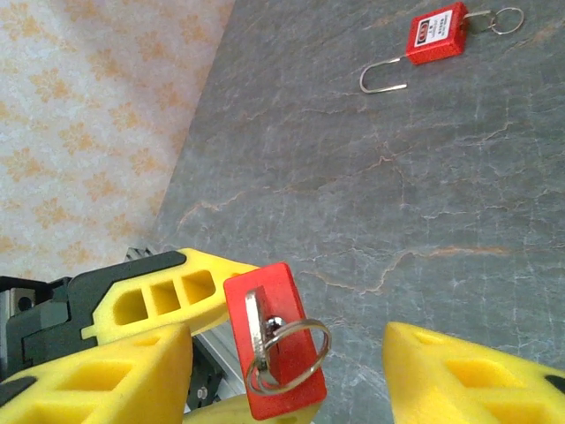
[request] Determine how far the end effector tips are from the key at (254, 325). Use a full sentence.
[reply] The gap from the gripper tips to the key at (254, 325) is around 1.3 centimetres.
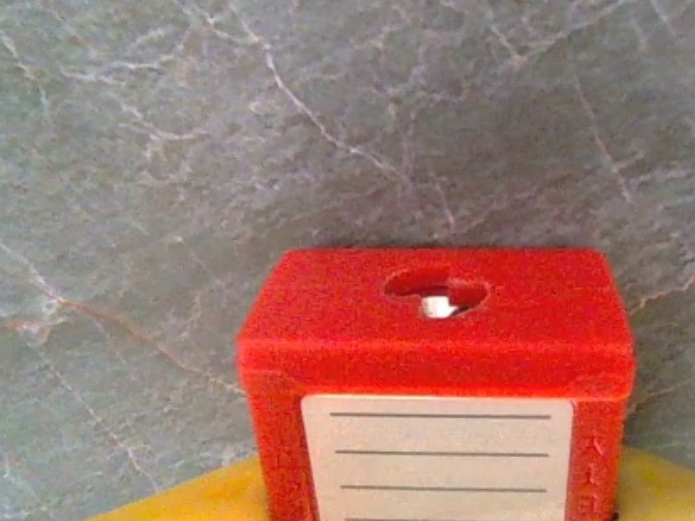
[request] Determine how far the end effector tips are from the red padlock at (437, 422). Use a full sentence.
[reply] The gap from the gripper tips to the red padlock at (437, 422) is around 3.3 centimetres.
